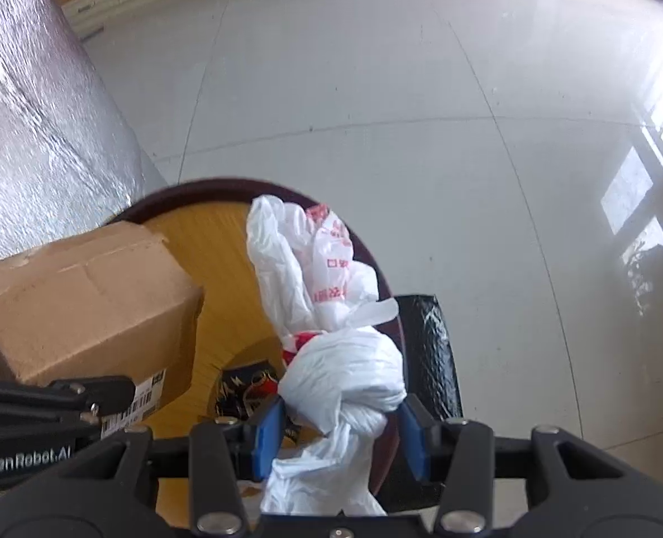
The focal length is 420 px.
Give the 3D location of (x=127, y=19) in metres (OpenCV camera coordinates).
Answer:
(-0.924, -1.148, 1.481)

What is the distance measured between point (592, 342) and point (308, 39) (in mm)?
1155

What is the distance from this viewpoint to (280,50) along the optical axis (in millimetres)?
1171

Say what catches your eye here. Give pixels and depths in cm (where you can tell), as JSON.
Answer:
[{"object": "bin", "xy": [219, 260]}, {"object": "box", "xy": [79, 304]}, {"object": "bag", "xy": [342, 383], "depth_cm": 12.0}]

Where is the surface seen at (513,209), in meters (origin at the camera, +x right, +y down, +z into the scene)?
(0.394, -0.135, 0.843)

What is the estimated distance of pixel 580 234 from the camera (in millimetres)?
802

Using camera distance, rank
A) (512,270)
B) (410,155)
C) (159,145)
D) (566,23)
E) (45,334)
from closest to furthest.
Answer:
(45,334), (512,270), (410,155), (159,145), (566,23)

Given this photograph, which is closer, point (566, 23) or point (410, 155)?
point (410, 155)

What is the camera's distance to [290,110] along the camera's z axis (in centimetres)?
103.8

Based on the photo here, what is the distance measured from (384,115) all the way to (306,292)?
944mm

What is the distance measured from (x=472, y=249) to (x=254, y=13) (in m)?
1.177

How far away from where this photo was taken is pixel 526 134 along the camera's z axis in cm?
93.4

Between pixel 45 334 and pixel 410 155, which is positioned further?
pixel 410 155

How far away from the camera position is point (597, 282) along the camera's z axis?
750mm

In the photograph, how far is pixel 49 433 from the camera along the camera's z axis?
11.1 centimetres

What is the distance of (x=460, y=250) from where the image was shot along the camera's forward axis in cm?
81.4

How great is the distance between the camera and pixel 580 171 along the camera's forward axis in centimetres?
87.4

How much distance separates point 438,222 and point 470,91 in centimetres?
44.9
